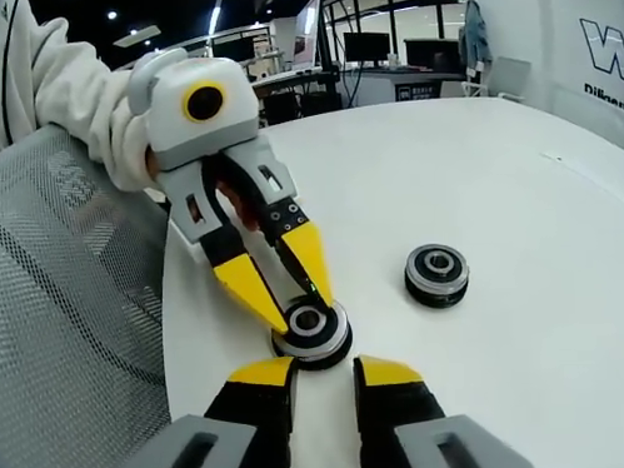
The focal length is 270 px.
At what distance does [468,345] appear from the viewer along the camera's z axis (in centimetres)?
12.0

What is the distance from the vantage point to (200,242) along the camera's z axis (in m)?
0.14

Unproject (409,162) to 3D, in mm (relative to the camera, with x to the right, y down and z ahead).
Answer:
(126, -93, 318)

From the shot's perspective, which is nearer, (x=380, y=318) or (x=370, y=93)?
(x=380, y=318)

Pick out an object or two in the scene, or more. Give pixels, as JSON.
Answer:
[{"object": "rubber ring", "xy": [317, 359]}]

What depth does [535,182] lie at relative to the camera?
0.804ft

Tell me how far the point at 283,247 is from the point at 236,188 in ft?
0.20

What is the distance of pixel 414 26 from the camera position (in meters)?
2.77

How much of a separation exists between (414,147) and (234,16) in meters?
5.50

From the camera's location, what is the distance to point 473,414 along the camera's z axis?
0.09 metres

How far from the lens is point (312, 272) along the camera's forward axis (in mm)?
140

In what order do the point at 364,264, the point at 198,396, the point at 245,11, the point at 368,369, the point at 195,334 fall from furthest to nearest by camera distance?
the point at 245,11, the point at 364,264, the point at 195,334, the point at 198,396, the point at 368,369

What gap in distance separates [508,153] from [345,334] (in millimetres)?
396

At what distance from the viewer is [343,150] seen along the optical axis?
14.75 inches

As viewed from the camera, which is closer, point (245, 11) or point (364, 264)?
point (364, 264)

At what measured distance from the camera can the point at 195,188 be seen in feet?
0.50

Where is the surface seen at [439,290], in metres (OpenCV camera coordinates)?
(0.073, 0.033, 0.138)

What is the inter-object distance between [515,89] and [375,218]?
7.668 ft
